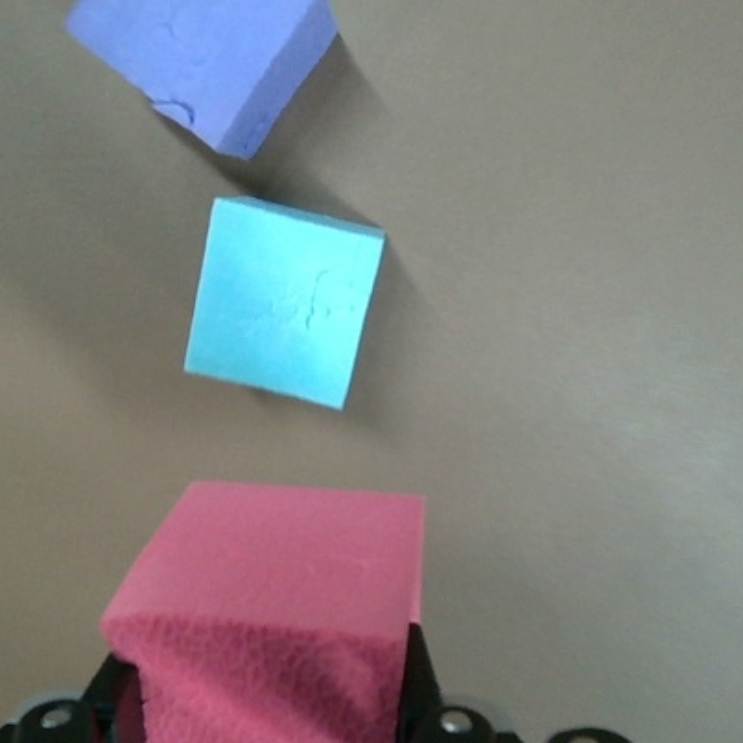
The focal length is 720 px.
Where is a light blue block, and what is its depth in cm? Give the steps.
Location: (286, 283)
Endpoints: (260, 385), (302, 212)
Span in pixels = √((302 − 260)² + (385 − 212)²) = 178 px
Physical span ≈ 6.1 cm
Distance from the camera = focal length × physical span / span in pixels = 720 × 6.1 / 178 = 24.7 cm
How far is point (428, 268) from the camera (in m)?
0.29
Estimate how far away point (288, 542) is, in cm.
14.9
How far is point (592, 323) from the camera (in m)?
0.30
